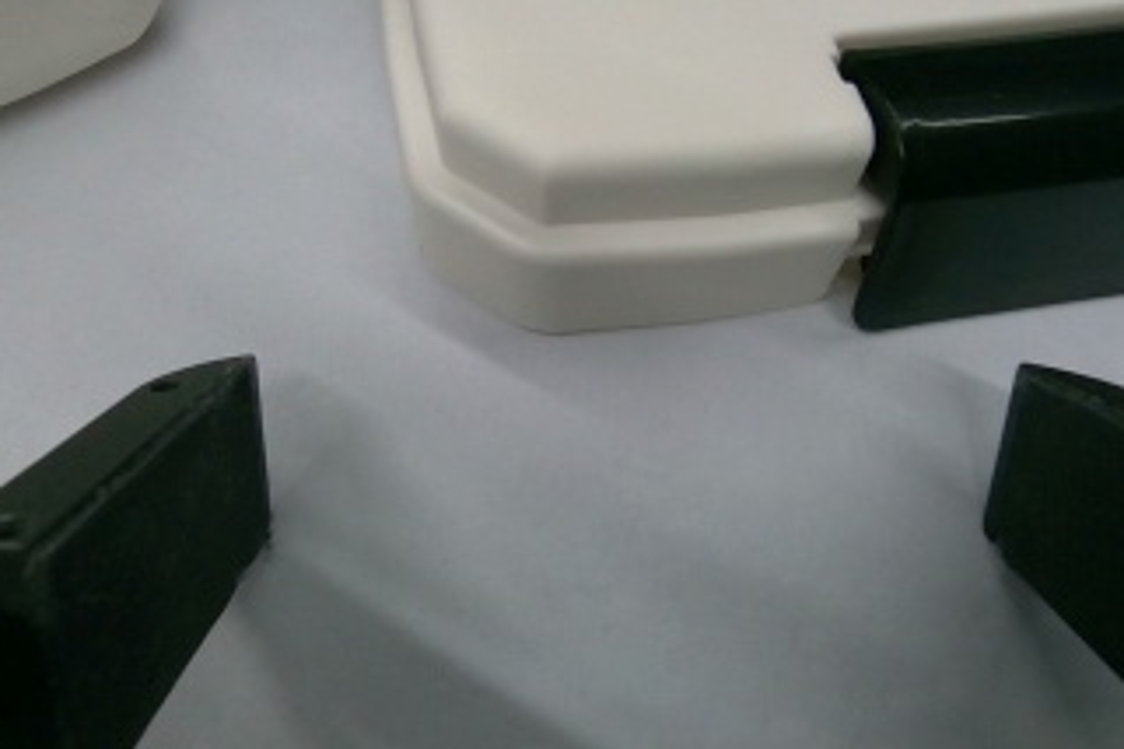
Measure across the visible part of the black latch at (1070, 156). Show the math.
True size ≈ 3.7 cm
Endpoints: (1057, 35), (1086, 299)
Apparent size = sqrt((1086 - 1057)^2 + (299 - 35)^2) = 266 px
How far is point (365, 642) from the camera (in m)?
0.09
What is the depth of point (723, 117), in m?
0.09
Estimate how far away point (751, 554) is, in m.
0.09
